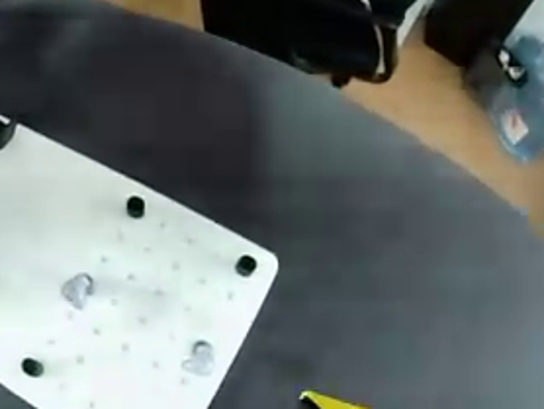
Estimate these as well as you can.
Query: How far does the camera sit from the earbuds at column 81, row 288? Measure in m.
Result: Around 0.204 m.
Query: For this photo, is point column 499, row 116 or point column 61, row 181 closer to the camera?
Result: Looks like point column 61, row 181.
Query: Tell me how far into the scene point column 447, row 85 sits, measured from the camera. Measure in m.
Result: Approximately 1.757 m.
